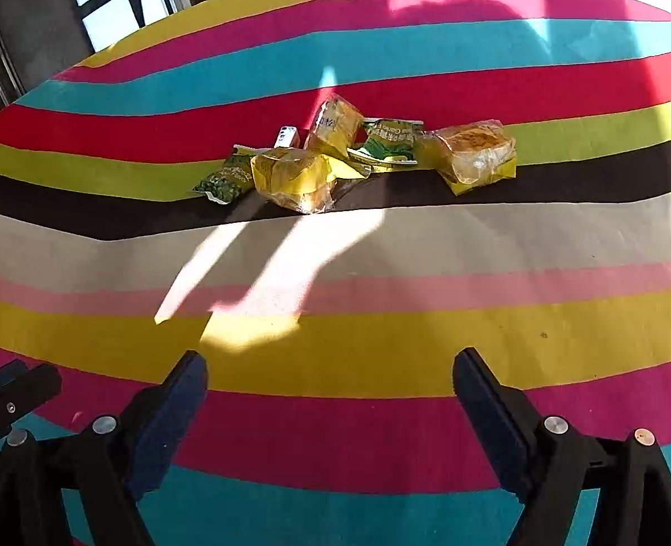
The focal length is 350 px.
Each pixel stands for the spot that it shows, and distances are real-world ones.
> Any idea how far the point at 349,455 is from the point at 105,335?
0.183 meters.
> Find the distance between the point at 349,455 and the camera.
0.131 meters.
> Can you tell how far the point at 243,137 is from the camera?
0.309 meters.
> How much distance separates the camera from the point at 409,392?
0.145 meters.
